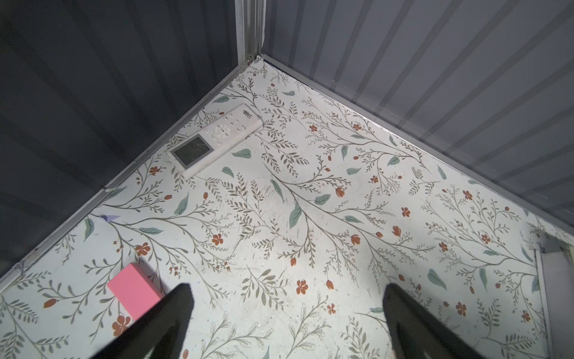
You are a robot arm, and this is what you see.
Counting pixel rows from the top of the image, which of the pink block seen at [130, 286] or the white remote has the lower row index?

the white remote

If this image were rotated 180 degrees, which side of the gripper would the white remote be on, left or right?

right

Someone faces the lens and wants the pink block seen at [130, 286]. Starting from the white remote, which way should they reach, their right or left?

right

